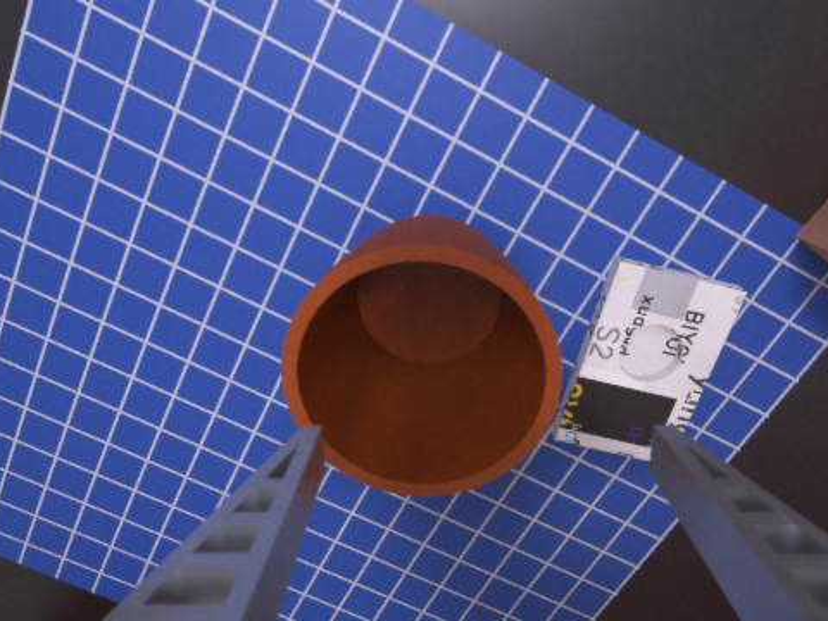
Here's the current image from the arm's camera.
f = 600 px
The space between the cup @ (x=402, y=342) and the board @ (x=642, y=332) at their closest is 1.1 inches.
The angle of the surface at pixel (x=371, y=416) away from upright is 6°.
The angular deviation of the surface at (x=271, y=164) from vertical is 90°.
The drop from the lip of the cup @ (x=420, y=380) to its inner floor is 2.5 inches.
